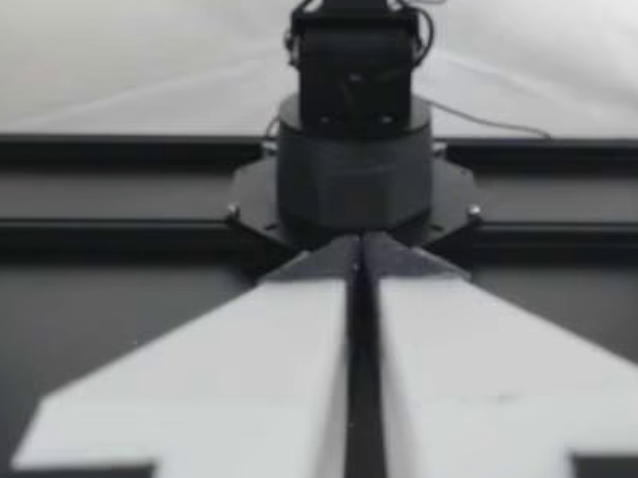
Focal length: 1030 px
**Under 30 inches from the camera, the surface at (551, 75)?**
No.

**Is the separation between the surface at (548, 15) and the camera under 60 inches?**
Yes.

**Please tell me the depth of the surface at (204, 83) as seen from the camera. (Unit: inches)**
41.5 inches.

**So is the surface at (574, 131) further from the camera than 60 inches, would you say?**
No.

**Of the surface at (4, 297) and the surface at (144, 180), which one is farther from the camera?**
The surface at (144, 180).

